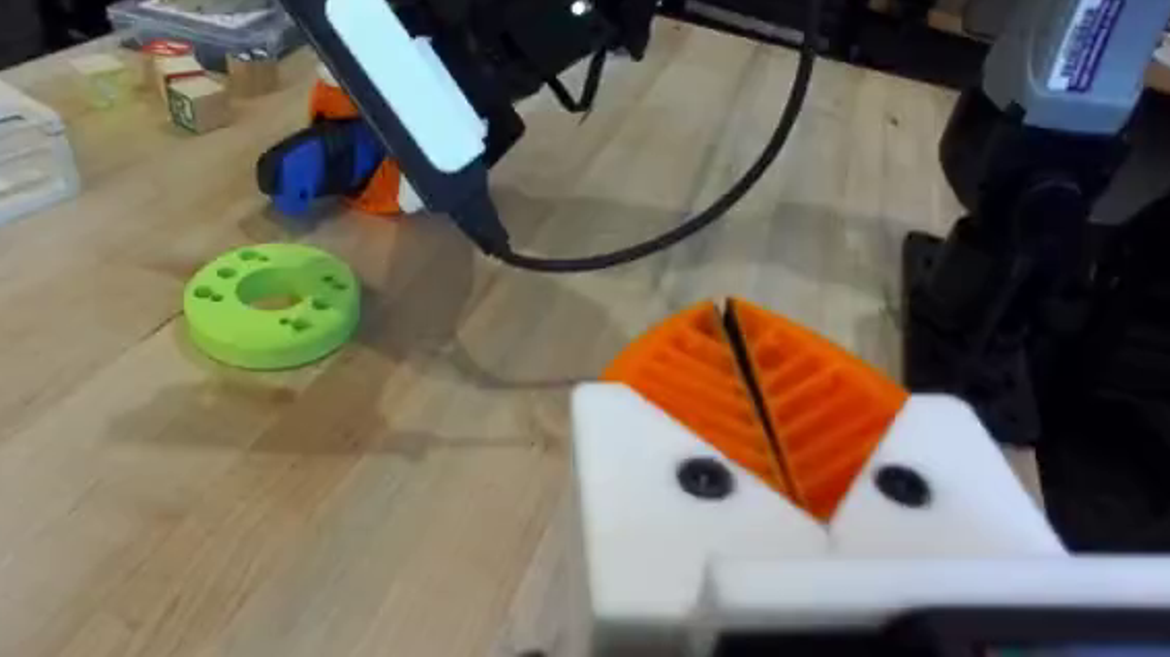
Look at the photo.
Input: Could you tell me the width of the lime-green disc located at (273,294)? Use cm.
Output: Roughly 8.5 centimeters
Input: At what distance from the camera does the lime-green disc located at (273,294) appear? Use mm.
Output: Roughly 418 millimeters
